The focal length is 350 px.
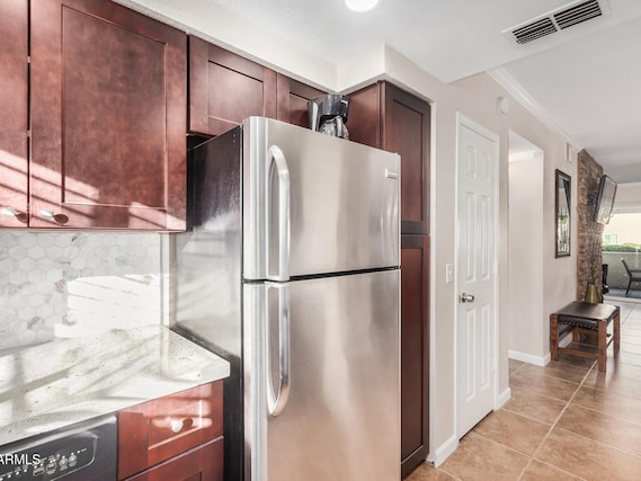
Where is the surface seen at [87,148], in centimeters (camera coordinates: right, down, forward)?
(-77, -30, 116)

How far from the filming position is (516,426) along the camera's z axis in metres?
2.57

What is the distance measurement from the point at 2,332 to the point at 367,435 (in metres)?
1.50

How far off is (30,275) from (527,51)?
249 cm

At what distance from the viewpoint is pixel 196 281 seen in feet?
4.90

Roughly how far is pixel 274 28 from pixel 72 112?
96cm

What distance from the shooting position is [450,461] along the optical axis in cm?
216

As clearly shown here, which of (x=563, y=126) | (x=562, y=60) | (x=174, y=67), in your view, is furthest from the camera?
(x=563, y=126)

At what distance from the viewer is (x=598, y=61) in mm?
2499

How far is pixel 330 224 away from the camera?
1.31m

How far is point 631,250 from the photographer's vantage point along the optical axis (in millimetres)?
7506

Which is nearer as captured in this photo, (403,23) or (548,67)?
(403,23)

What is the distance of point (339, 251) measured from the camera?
135 cm

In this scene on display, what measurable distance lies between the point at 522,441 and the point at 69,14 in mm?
3262

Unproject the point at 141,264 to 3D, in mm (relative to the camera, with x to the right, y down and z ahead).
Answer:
(-867, 115, 1699)

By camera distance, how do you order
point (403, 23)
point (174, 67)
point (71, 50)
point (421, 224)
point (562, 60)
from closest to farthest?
point (71, 50)
point (174, 67)
point (403, 23)
point (421, 224)
point (562, 60)

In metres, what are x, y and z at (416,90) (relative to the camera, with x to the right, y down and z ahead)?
(0.53, -0.83, 1.93)

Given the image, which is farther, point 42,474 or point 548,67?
point 548,67

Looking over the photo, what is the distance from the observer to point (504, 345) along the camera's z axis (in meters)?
2.93

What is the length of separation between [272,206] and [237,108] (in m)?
0.65

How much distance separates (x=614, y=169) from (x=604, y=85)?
4489 millimetres

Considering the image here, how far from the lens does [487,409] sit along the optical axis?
2.69 meters

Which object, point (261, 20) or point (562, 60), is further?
point (562, 60)
